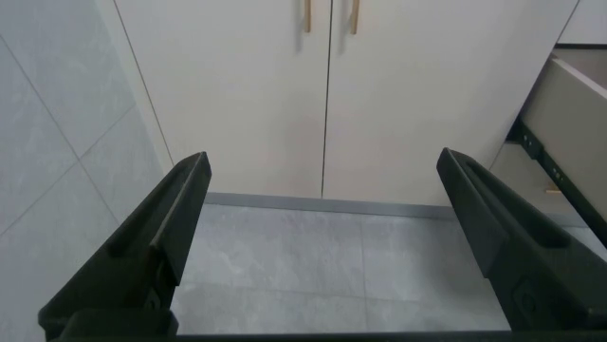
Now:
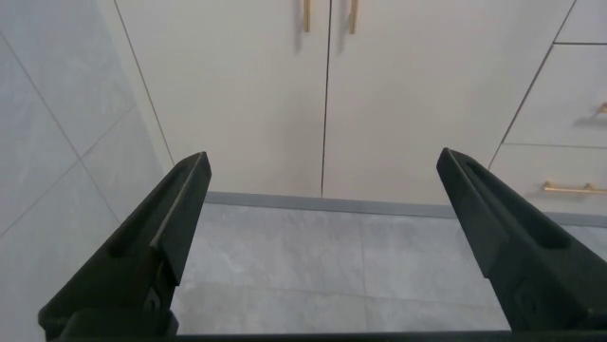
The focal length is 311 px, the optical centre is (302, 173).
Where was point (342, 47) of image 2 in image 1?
[343, 48]
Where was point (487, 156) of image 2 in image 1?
[489, 157]
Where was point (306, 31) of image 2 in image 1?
[307, 32]
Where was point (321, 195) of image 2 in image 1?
[321, 196]
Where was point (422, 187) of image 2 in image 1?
[423, 188]
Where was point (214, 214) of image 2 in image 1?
[214, 215]
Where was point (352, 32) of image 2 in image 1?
[353, 33]
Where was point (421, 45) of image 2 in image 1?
[423, 45]
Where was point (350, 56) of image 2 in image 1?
[351, 57]
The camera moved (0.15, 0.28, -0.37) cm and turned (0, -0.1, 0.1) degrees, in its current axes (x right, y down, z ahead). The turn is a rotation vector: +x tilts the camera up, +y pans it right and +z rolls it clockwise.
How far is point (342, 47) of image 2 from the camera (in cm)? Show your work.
In image 1: (343, 48)
Lens distortion: small
With the camera's turn undone = (343, 48) rotated by (0, 0.1, -0.1) degrees = (343, 48)
Disparity in x = 343 - 342 = 1 px, too small to triangulate
Depth ≈ 59.8 cm
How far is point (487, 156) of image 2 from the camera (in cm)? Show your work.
In image 1: (489, 157)
Lens distortion: small
With the camera's turn undone = (489, 157) rotated by (0, 0.1, -0.1) degrees = (490, 157)
Disparity in x = 490 - 487 = 3 px, too small to triangulate
Depth ≈ 74.5 cm
